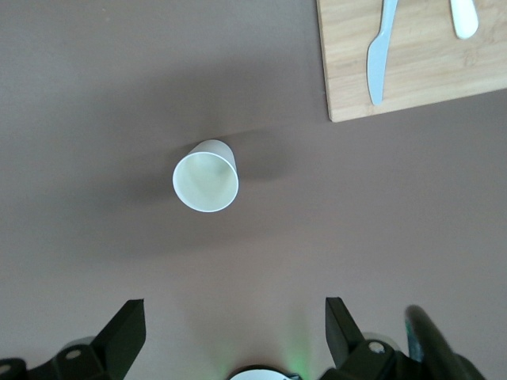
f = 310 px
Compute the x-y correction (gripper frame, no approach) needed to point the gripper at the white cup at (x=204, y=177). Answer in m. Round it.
Left by 0.06 m and up by 0.05 m
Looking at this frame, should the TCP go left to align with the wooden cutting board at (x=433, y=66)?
No
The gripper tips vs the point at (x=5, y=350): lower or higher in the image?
Higher
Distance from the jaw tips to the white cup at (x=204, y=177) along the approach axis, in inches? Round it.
Roughly 10 in
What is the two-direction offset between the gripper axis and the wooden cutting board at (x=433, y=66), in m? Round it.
Right by 0.23 m and up by 0.18 m
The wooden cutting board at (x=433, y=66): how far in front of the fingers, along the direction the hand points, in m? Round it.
Roughly 0.22 m
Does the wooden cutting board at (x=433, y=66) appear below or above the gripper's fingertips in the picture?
Above
